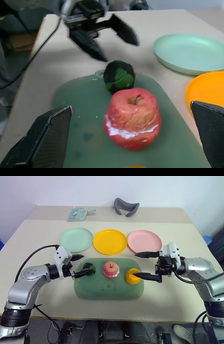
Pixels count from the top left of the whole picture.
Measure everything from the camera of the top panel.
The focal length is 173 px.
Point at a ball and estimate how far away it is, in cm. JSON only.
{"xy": [118, 75], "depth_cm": 27.7}
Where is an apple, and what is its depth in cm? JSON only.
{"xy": [132, 117], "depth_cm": 20.1}
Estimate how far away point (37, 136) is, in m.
0.064
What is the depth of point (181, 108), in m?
0.299
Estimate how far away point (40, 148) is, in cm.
6.1
